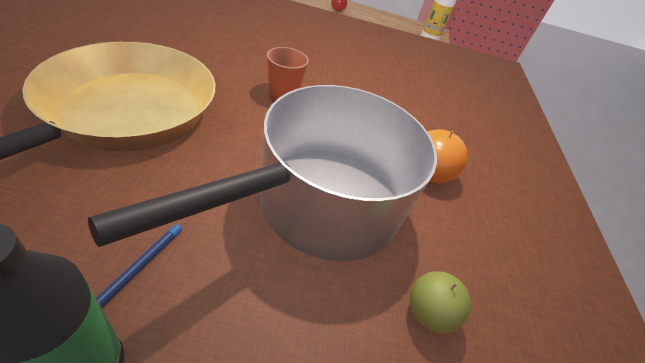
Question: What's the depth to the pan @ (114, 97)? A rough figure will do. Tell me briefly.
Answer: 0.54 m or so.

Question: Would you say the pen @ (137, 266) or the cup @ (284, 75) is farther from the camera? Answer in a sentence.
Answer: The cup sits farther back.

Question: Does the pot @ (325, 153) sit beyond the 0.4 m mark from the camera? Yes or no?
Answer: yes

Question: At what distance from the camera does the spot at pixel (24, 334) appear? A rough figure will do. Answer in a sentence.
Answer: It's about 0.19 m away.

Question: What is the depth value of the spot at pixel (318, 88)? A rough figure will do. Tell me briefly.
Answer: Close to 0.46 m.

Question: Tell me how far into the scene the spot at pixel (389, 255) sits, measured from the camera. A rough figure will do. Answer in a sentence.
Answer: The spot at pixel (389, 255) sits about 0.44 m away.

